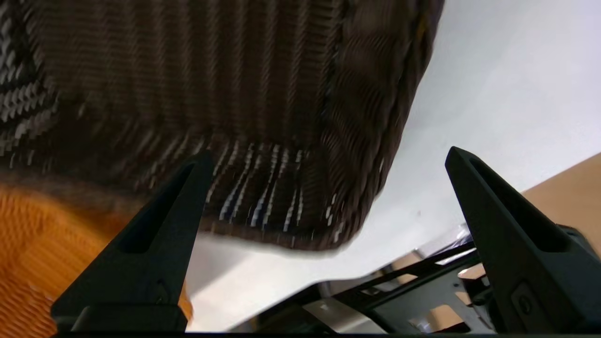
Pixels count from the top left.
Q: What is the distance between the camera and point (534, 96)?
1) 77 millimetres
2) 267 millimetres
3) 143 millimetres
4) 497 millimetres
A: 2) 267 millimetres
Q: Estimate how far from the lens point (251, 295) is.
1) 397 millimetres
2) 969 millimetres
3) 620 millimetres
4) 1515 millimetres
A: 1) 397 millimetres
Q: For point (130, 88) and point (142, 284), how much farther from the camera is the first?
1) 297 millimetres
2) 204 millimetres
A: 2) 204 millimetres
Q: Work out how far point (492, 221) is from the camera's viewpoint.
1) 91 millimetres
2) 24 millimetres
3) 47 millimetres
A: 1) 91 millimetres
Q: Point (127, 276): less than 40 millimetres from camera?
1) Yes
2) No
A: 2) No
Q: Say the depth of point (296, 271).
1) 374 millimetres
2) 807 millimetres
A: 1) 374 millimetres
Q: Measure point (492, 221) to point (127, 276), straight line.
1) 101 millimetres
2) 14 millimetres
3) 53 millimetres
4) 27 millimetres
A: 1) 101 millimetres
